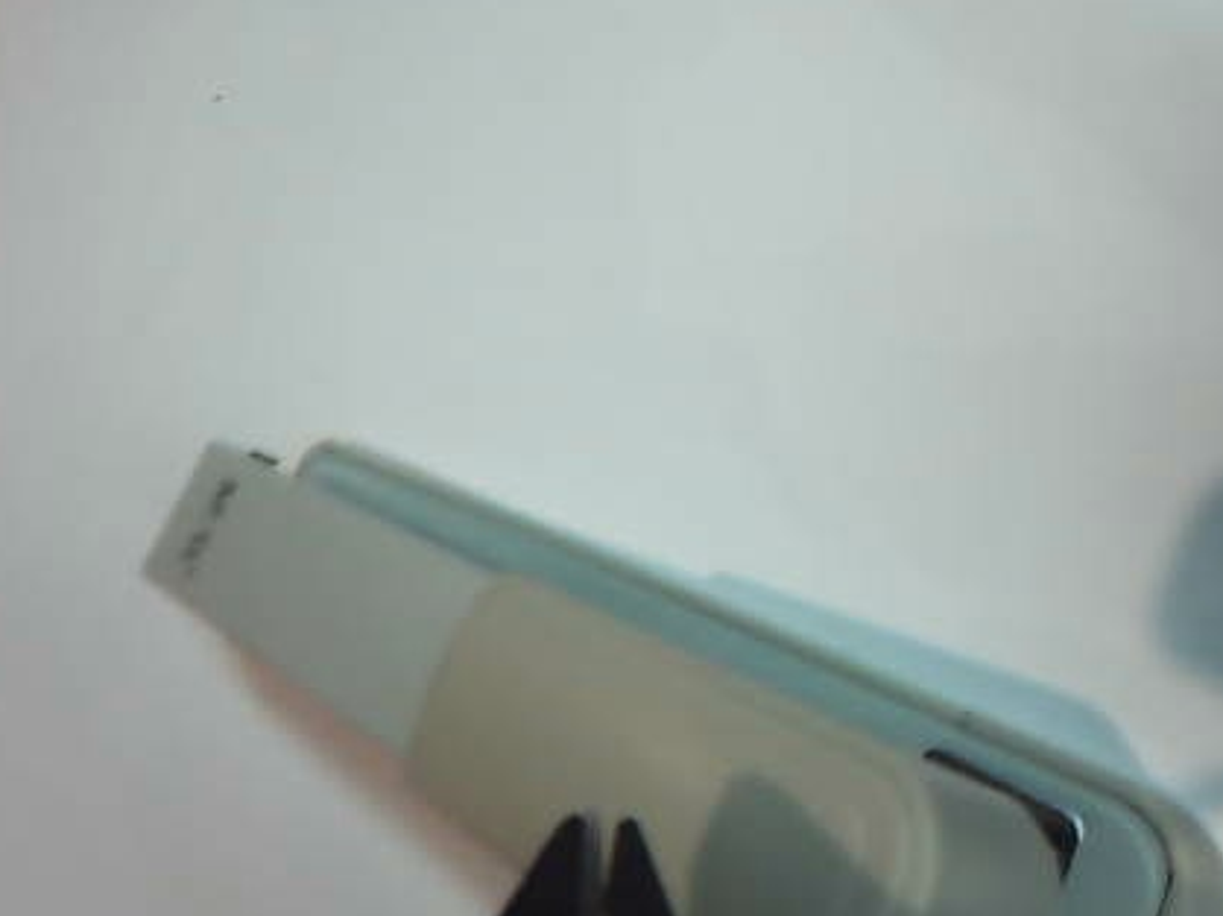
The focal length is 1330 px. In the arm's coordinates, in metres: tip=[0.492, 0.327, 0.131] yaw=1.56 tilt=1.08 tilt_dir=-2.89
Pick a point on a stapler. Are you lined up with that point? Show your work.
Stapler: at (879, 864)
Spot straight below the gripper: (742, 879)
Gap right in the image ≈ 0.012 m
Gap up in the image ≈ 0.000 m
Image right, in the arm's axes = (cos(yaw), sin(yaw)) = (cos(1.56), sin(1.56)) = (0.011, 1.000)
Image up, in the arm's axes = (-sin(yaw), cos(yaw)) = (-1.000, 0.011)
Move = gap right × image right + gap up × image up = 0.012 × (0.011, 1.000) + 0.000 × (-1.000, 0.011) = (0.000, 0.012) m
Target = tip + move = (0.492, 0.327) + (0.000, 0.012) = (0.492, 0.339) m
Distance to move = √(0.000² + 0.012²) = 0.012 m
Lined up (within 0.02 m)? 0.012 < 0.02, so yes
